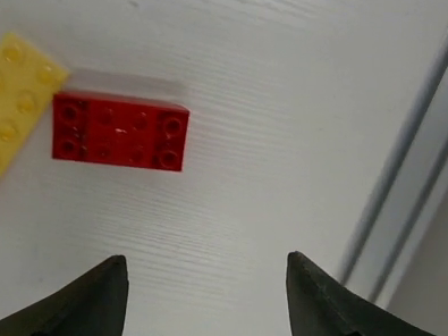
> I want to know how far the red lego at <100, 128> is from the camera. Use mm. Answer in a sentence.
In camera coordinates, the red lego at <100, 128> has a depth of 211 millimeters.
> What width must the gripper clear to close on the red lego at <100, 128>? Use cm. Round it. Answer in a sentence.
The breadth of the red lego at <100, 128> is about 3 centimeters.
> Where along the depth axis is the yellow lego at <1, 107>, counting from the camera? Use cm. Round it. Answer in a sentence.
The camera sees the yellow lego at <1, 107> at a depth of 20 centimeters.
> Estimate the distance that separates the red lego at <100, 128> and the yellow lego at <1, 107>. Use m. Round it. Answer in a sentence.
The distance of the red lego at <100, 128> from the yellow lego at <1, 107> is about 0.05 meters.
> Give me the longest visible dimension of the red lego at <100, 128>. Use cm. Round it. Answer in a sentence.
The maximum extent of the red lego at <100, 128> is roughly 6 centimeters.
